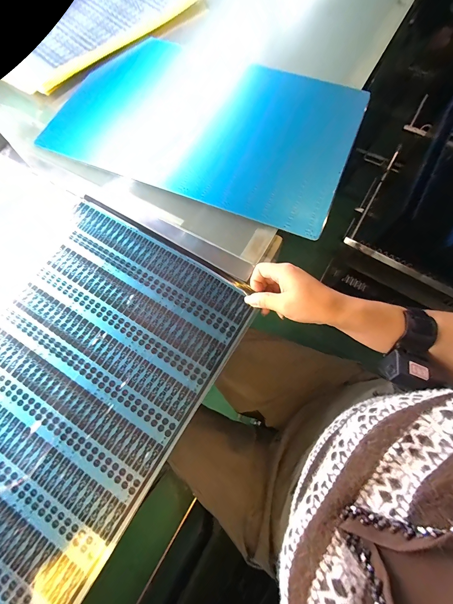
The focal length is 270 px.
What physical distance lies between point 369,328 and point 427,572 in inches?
8.33

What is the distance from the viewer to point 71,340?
37.0cm

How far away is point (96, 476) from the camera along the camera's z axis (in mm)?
319

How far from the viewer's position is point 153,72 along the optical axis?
52.2cm

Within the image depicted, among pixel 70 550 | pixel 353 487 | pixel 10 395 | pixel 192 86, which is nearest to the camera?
pixel 353 487

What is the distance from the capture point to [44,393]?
349 millimetres

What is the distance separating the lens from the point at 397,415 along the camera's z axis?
23.4 centimetres

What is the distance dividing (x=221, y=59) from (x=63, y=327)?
1.924ft

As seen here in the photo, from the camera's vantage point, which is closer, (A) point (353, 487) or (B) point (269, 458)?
(A) point (353, 487)

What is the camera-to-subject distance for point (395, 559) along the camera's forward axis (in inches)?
7.10

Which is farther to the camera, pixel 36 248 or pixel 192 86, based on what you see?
pixel 192 86

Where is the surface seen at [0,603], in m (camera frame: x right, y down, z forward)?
(-0.232, 0.310, 0.279)

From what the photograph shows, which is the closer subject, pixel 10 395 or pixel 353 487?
pixel 353 487

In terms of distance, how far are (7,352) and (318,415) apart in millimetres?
471

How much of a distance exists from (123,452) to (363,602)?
261 mm

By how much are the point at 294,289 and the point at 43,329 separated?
34.3 centimetres

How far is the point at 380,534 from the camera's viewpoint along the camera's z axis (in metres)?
0.191

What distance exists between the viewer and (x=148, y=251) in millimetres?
401

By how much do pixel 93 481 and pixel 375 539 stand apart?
0.969ft

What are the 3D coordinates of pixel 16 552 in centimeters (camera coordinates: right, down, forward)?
(-23.2, 27.6, 29.9)

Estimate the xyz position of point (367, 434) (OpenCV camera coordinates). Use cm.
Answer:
(12.3, 11.5, 23.5)

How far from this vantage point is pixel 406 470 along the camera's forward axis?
206 millimetres

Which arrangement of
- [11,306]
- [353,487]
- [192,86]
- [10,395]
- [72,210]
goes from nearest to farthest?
[353,487] < [10,395] < [11,306] < [72,210] < [192,86]
